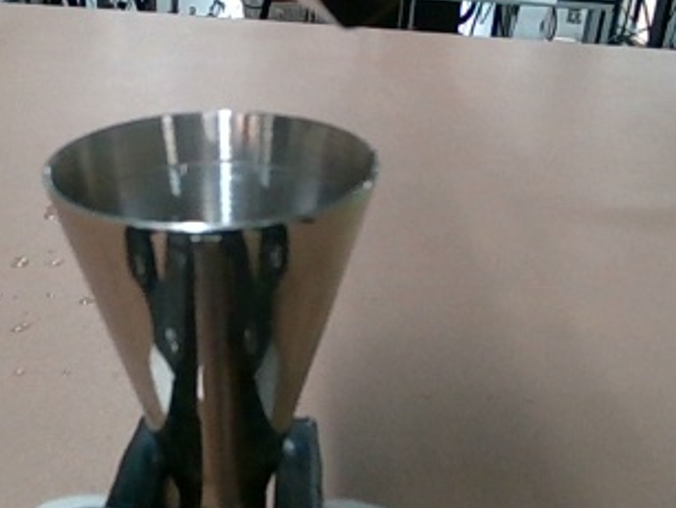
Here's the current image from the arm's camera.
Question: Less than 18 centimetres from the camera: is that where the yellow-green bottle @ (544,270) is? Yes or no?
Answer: Yellow-green bottle not found

